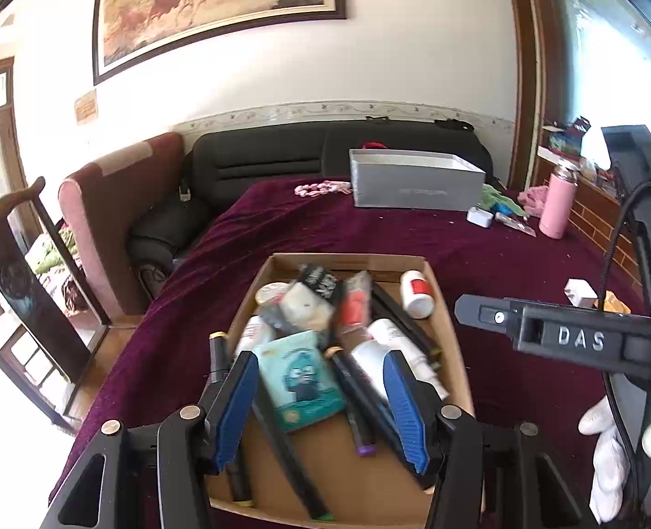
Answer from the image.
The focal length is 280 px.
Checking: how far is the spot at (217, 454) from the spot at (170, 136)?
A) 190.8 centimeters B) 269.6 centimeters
A
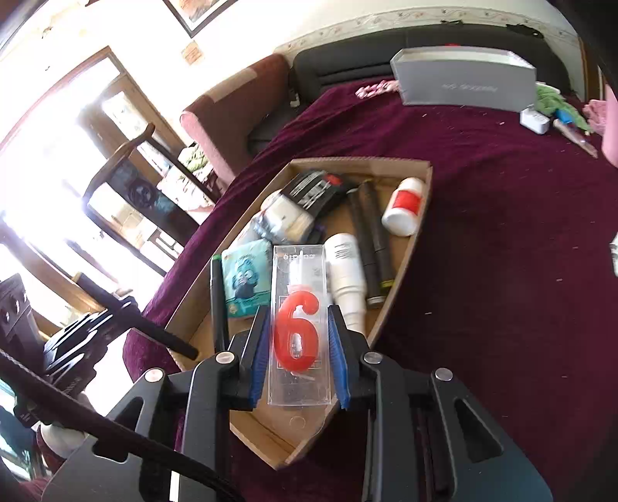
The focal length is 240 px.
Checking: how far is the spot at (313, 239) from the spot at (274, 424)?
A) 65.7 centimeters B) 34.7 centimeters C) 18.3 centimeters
C
